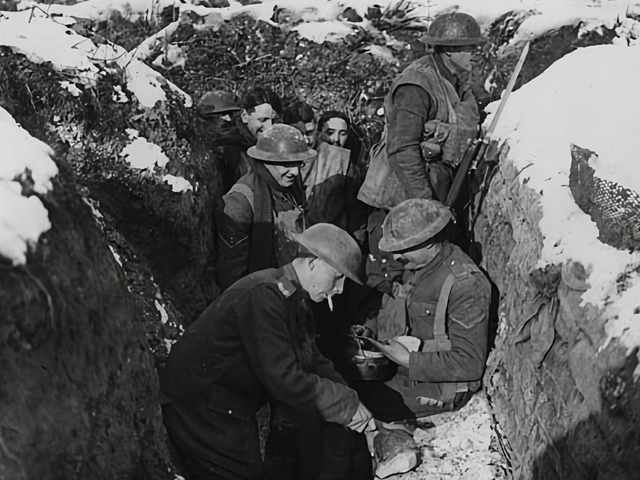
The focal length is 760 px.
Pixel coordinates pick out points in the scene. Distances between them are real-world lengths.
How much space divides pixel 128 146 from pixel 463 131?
1226mm

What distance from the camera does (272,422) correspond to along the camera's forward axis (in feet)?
8.98

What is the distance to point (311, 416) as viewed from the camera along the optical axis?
8.57 feet

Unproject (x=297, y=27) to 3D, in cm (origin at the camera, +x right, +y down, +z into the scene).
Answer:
(-8, -78, 278)

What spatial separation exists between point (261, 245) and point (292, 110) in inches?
20.1

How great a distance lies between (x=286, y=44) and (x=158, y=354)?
1214mm

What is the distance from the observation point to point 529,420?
8.57ft

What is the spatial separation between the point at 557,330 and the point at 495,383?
36 centimetres

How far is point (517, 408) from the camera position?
267 centimetres

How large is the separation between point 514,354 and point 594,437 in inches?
16.3

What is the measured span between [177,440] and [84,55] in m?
1.40

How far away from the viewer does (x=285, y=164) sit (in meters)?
2.74

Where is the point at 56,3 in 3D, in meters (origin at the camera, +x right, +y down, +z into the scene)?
(-0.94, -0.84, 2.69)

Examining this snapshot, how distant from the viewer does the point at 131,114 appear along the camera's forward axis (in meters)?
2.78

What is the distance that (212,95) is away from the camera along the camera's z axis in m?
2.75

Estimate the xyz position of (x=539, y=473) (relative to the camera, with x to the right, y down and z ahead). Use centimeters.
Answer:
(74, 78, 256)

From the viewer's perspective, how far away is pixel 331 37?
2.81 m

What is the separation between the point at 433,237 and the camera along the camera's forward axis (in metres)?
2.68
